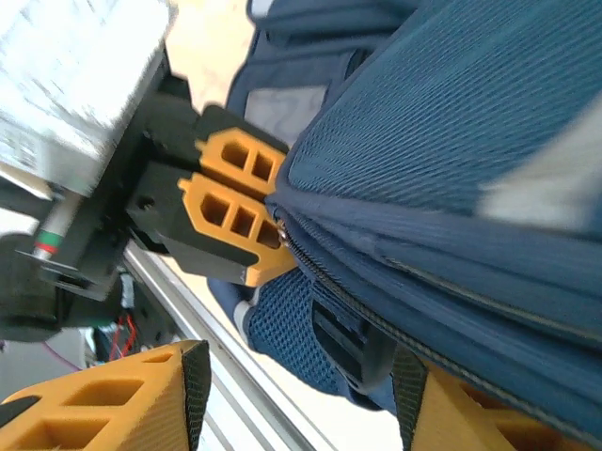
[request] how much farther is pixel <134, 320> compared to pixel <218, 202>
A. 6.2 in B. 32.2 in C. 10.8 in D. 18.6 in
[reply] C.
[request] how much farther is pixel <246, 427> compared to pixel <53, 392>
A. 8.8 in B. 14.5 in C. 23.7 in D. 5.4 in
[reply] A.
[request] how much farther is pixel <115, 216> compared to pixel <53, 68>
A. 8.3 in B. 2.5 in C. 4.5 in D. 15.3 in
[reply] B.
[request] Work out how far pixel <430, 365> is from the camera's viewpoint.
A. 2.9 in B. 4.2 in C. 2.0 in D. 6.0 in
[reply] A.
